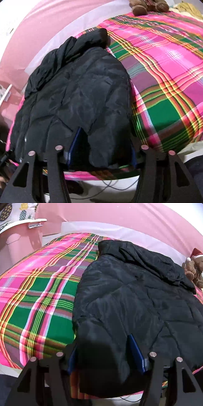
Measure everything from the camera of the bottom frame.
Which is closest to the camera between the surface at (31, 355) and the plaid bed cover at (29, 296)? the surface at (31, 355)
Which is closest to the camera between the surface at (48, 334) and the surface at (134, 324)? the surface at (48, 334)
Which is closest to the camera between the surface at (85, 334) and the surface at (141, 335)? the surface at (85, 334)
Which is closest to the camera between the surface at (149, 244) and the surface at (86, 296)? the surface at (86, 296)
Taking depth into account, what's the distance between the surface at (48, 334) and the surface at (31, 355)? ~3.6 cm
